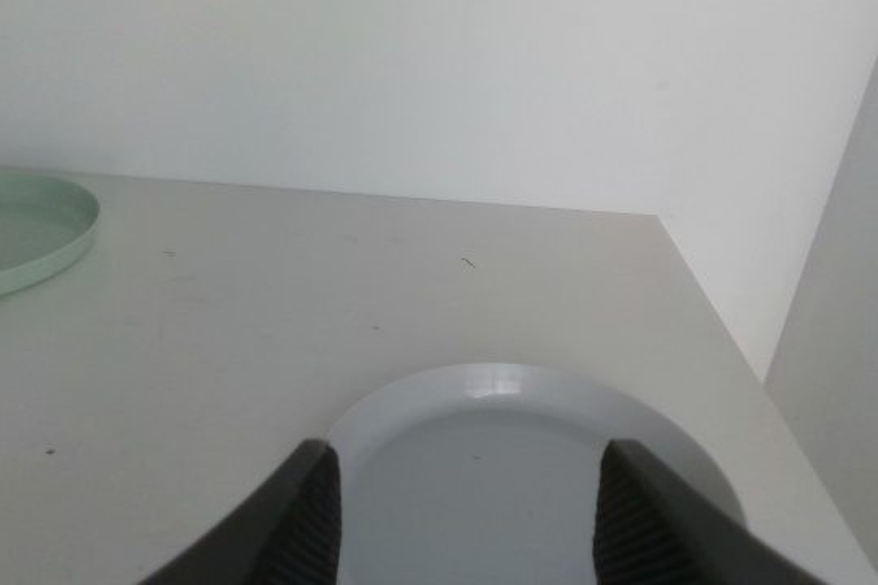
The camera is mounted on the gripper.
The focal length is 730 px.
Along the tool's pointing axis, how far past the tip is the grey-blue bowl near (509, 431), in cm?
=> 22.5 cm
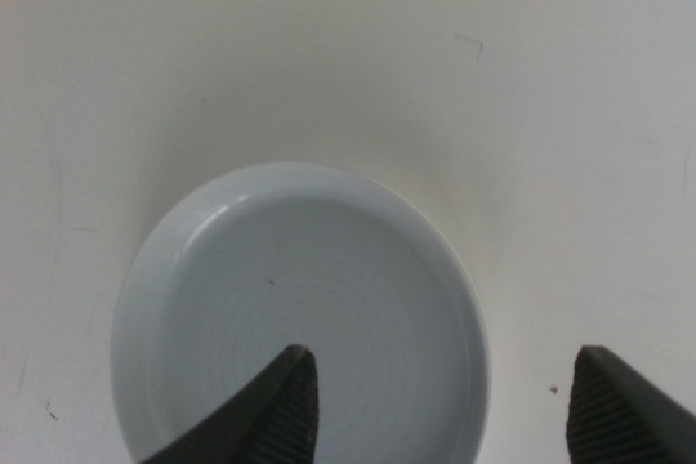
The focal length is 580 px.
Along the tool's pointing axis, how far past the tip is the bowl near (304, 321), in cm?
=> 13.9 cm
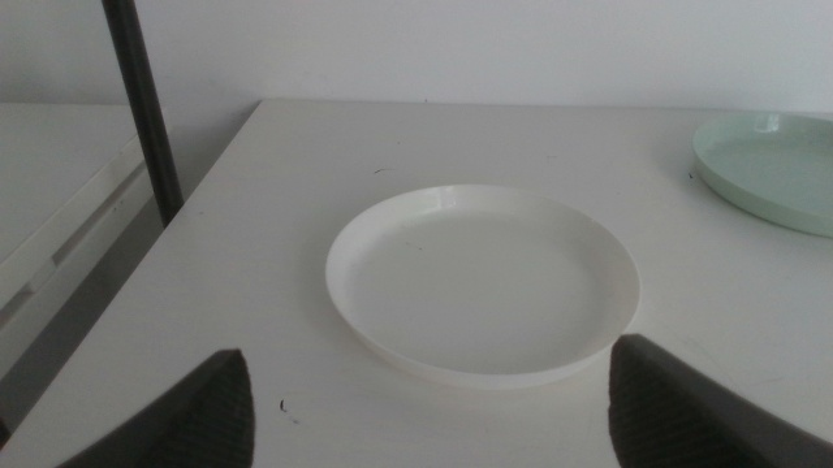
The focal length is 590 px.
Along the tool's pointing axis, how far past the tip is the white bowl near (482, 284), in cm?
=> 24.5 cm
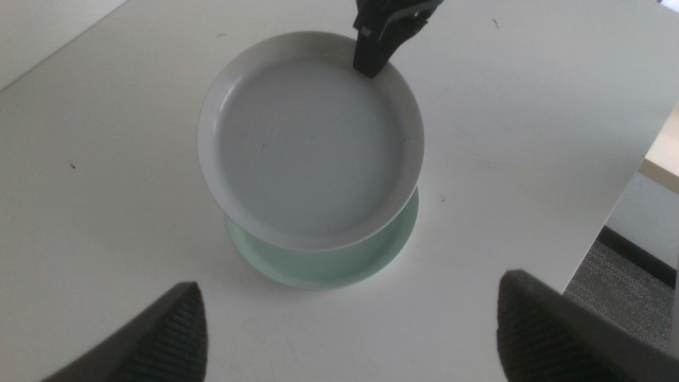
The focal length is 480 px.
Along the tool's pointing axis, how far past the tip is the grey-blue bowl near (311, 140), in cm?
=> 28.3 cm
